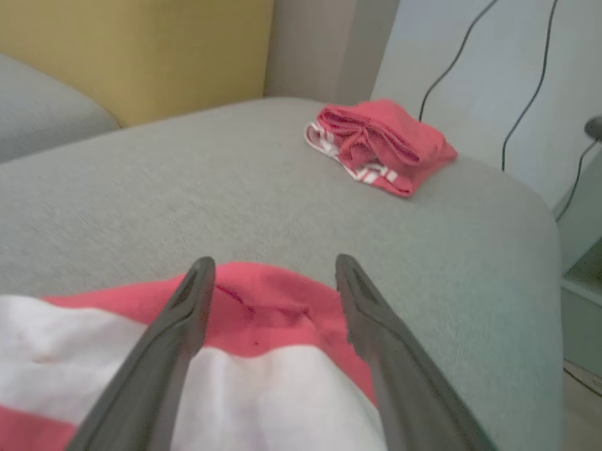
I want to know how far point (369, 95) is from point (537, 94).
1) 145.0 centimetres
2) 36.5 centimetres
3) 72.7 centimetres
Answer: 2)
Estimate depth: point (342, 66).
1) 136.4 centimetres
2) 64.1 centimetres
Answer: 2)
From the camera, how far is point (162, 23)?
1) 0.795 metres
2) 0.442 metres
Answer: 2)
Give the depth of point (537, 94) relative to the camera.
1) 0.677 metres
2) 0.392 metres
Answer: 1)
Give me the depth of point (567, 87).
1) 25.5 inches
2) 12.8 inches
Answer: 1)
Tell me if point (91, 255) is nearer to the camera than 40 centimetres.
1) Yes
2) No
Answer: 1)
